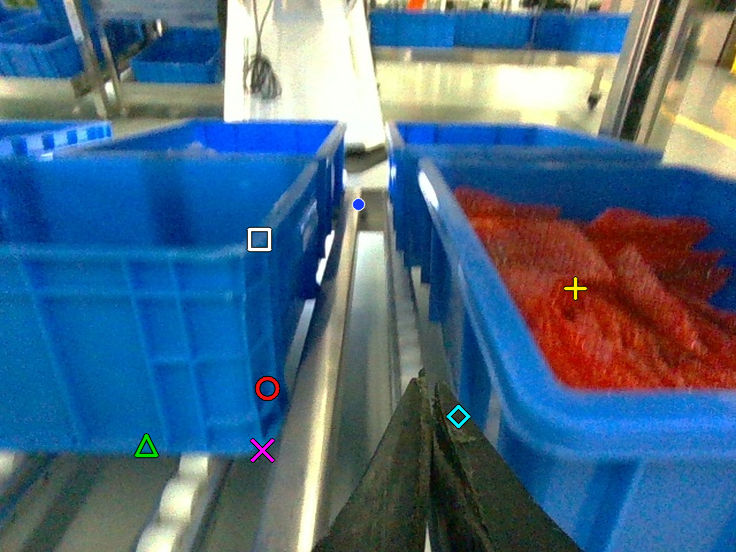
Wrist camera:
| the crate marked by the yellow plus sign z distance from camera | 40 cm |
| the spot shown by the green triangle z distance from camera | 33 cm |
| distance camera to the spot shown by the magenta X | 38 cm |
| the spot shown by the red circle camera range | 34 cm |
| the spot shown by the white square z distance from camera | 29 cm |
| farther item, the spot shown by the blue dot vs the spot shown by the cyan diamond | The spot shown by the blue dot |
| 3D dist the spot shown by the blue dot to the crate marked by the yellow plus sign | 54 cm |
